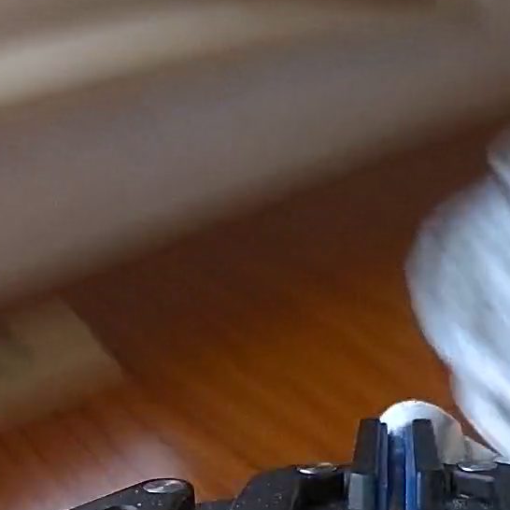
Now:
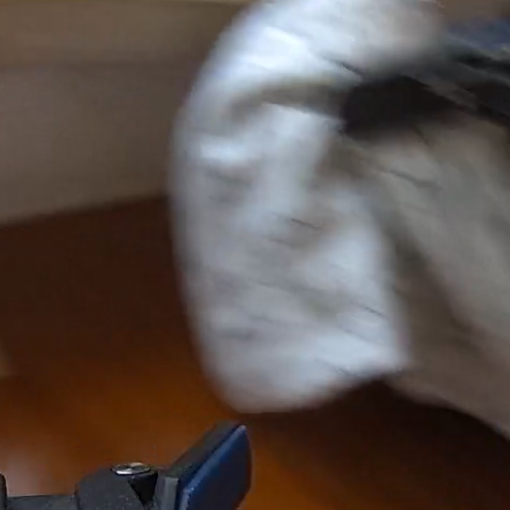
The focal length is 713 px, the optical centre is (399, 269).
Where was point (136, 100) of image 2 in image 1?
[194, 128]
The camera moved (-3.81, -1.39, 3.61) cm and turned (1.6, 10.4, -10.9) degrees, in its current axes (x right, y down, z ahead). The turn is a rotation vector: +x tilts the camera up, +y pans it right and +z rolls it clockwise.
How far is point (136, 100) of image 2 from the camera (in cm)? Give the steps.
In image 1: (194, 128)
Lens distortion: too large to triangulate
Estimated depth ≈ 31.7 cm
